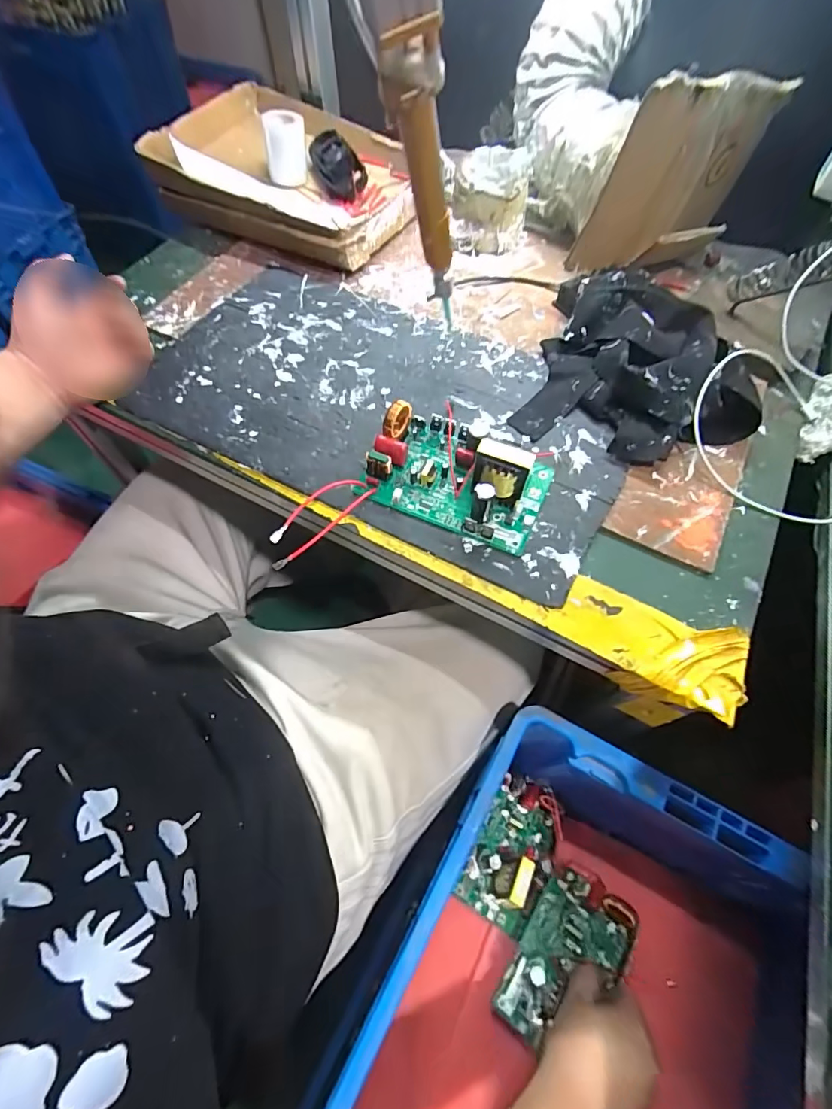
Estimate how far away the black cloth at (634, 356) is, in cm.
43.4
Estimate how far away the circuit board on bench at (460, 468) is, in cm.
38.7
